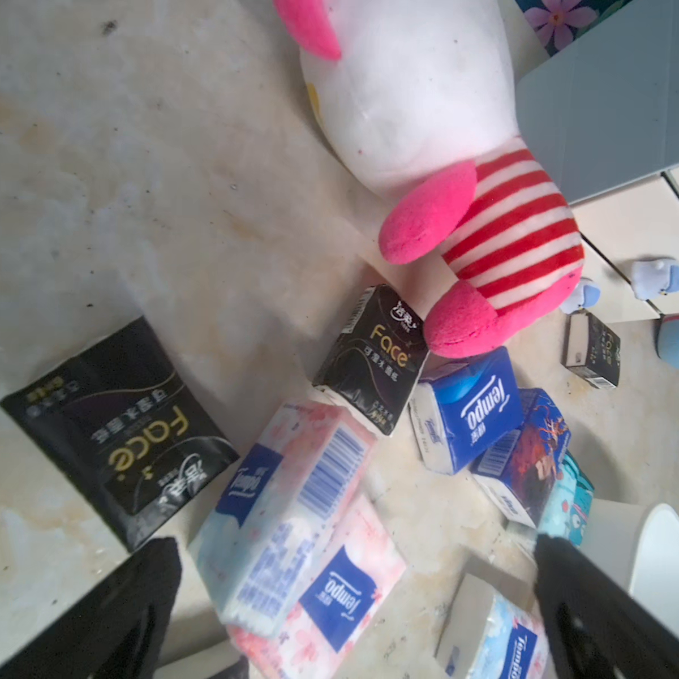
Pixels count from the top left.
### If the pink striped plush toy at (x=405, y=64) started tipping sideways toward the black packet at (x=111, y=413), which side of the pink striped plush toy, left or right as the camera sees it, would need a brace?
left

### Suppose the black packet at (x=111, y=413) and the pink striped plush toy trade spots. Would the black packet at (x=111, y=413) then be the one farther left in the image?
no

